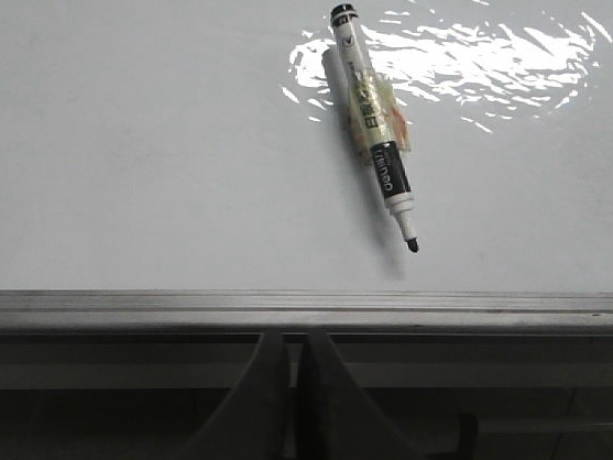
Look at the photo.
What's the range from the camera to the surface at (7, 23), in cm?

That's 29.9 cm.

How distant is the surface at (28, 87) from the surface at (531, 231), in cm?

That's roughly 28.6 cm.

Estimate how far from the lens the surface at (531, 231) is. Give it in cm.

That's 30.5 cm.

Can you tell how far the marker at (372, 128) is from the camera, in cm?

Depth: 27.9 cm.

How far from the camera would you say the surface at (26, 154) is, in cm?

28.2 cm from the camera.

